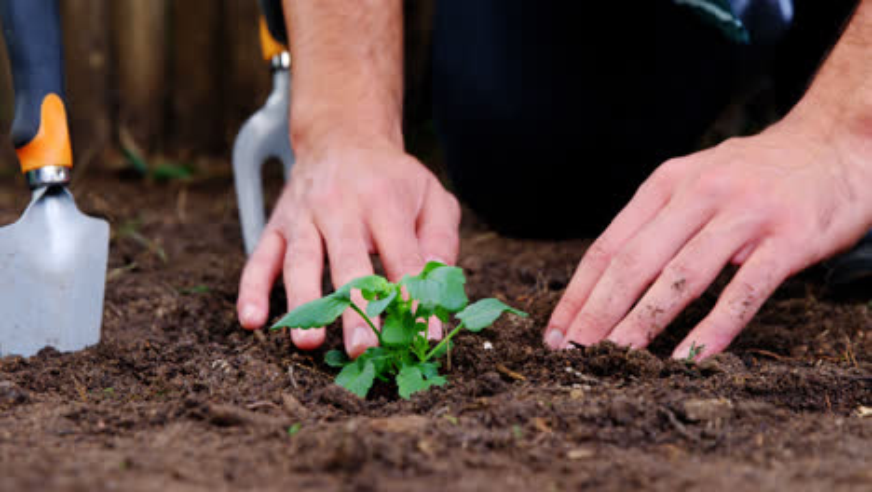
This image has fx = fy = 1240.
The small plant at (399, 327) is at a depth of 0.635 m.
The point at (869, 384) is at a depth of 0.654 m.
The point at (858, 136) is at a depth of 0.731 m.
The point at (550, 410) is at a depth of 0.595 m.
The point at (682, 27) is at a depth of 0.935 m.
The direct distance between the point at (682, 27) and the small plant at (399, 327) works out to 0.418 m.
